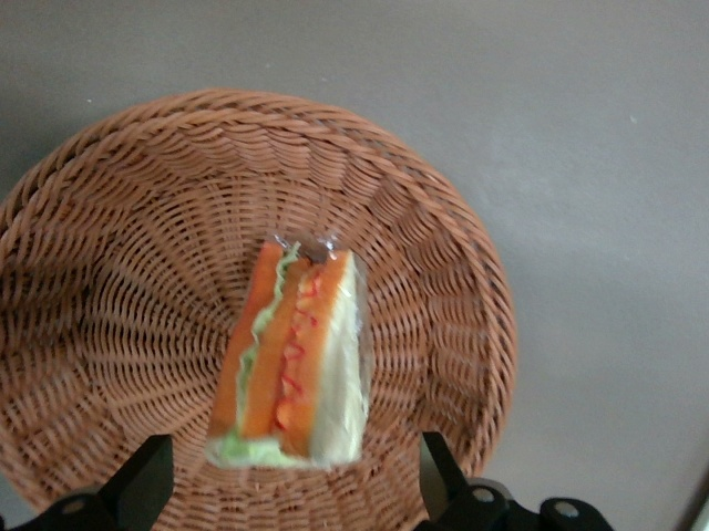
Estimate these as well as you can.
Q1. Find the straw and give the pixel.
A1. No straw in view, so I can't say.

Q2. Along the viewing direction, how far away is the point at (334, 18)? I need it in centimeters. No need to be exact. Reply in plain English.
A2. From the lens, the point at (334, 18) is about 24 centimetres away.

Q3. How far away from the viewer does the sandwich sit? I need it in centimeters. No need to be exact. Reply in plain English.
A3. From the lens, the sandwich is about 17 centimetres away.

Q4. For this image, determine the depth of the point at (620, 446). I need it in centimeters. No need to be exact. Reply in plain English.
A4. The depth of the point at (620, 446) is 32 centimetres.

